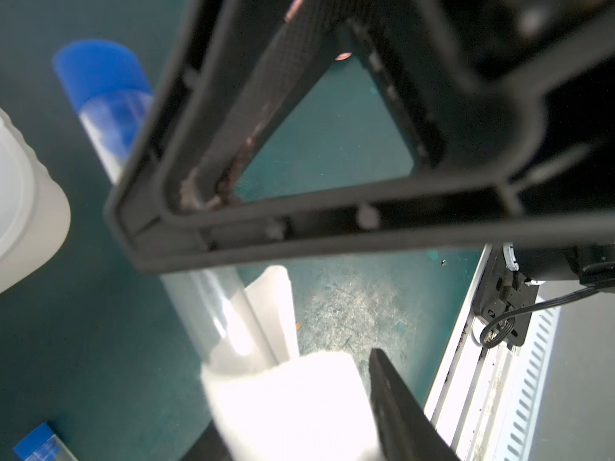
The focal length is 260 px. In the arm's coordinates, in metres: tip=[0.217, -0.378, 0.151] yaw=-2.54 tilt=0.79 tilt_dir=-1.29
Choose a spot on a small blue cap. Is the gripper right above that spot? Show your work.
Small blue cap: pixel (103, 72)
Spot straight below the gripper: (270, 328)
Gap right in the image ≈ -0.059 m
Gap up in the image ≈ 0.062 m
Image right, in the arm's axes = (cos(yaw), sin(yaw)) = (cos(-2.54), sin(-2.54)) = (-0.824, -0.566)
Image up, in the arm's axes = (-sin(yaw), cos(yaw)) = (0.566, -0.824)
Move = gap right × image right + gap up × image up = -0.059 × (-0.824, -0.566) + 0.062 × (0.566, -0.824) = (0.084, -0.018) m
Goal = tip + move = (0.217, -0.378) + (0.084, -0.018) = (0.301, -0.396) m
Length of the move = √(0.084² + (-0.018)²) = 0.086 m
Lined up (within 0.02 m)? 0.086 ≥ 0.02, so no
